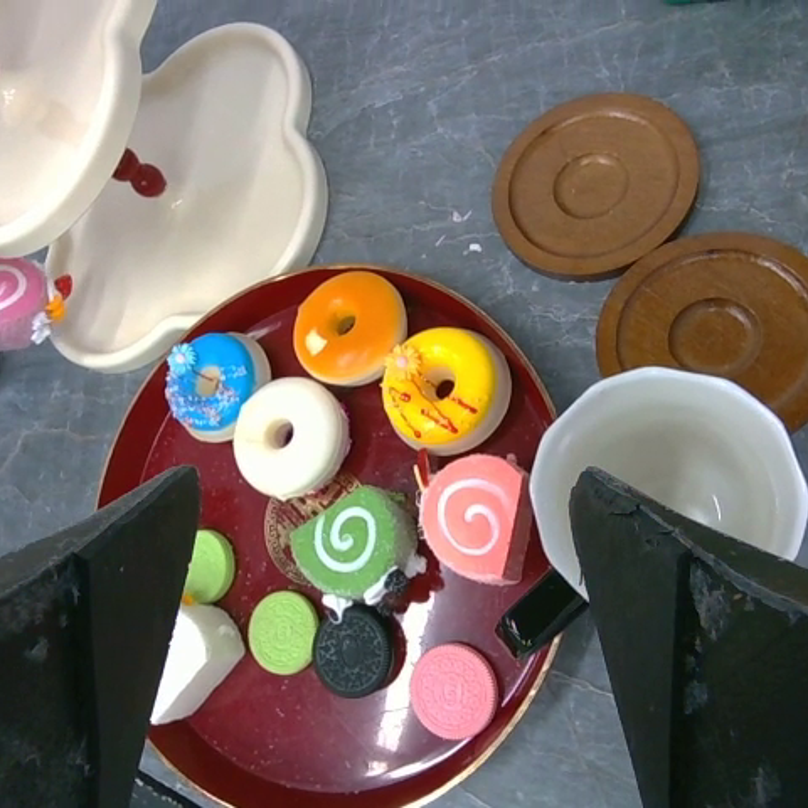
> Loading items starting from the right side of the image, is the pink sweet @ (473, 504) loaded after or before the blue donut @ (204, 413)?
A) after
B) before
B) before
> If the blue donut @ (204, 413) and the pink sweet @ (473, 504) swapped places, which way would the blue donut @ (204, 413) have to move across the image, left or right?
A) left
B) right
B) right
